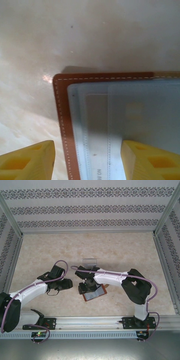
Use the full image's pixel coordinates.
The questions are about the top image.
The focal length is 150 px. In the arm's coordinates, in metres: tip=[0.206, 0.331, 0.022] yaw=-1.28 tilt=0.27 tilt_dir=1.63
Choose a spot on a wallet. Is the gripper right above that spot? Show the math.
Wallet: pixel (62, 112)
Where the gripper would land: (90, 141)
Offset right in the image ≈ -0.020 m
Offset up in the image ≈ 0.018 m
Image right, in the arm's axes = (cos(yaw), sin(yaw)) = (cos(-1.28), sin(-1.28)) = (0.287, -0.958)
Image up, in the arm's axes = (-sin(yaw), cos(yaw)) = (0.958, 0.287)
Move = offset right × image right + offset up × image up = -0.020 × (0.287, -0.958) + 0.018 × (0.958, 0.287) = (0.012, 0.024) m
Target = tip + move = (0.206, 0.331) + (0.012, 0.024) = (0.218, 0.355) m
Distance to move = √(0.012² + 0.024²) = 0.027 m
Lined up (within 0.02 m)? 0.027 ≥ 0.02, so no
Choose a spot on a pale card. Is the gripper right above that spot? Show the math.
Pale card: pixel (136, 112)
Where the gripper would land: (90, 141)
Offset right in the image ≈ 0.026 m
Offset up in the image ≈ 0.025 m
Image right, in the arm's axes = (cos(yaw), sin(yaw)) = (cos(-1.28), sin(-1.28)) = (0.287, -0.958)
Image up, in the arm's axes = (-sin(yaw), cos(yaw)) = (0.958, 0.287)
Move = offset right × image right + offset up × image up = 0.026 × (0.287, -0.958) + 0.025 × (0.958, 0.287) = (0.031, -0.018) m
Target = tip + move = (0.206, 0.331) + (0.031, -0.018) = (0.237, 0.313) m
Distance to move = √(0.031² + (-0.018)²) = 0.036 m
Lined up (within 0.02 m)? 0.036 ≥ 0.02, so no
